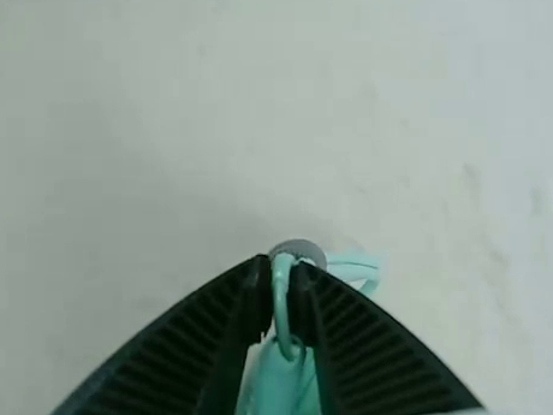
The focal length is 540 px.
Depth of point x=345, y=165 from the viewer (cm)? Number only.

28

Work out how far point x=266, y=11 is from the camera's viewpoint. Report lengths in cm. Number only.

30

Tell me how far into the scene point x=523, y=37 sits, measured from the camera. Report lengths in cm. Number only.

27

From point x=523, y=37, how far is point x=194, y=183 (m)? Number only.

0.19

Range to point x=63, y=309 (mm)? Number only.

319

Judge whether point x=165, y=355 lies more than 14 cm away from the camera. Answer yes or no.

no

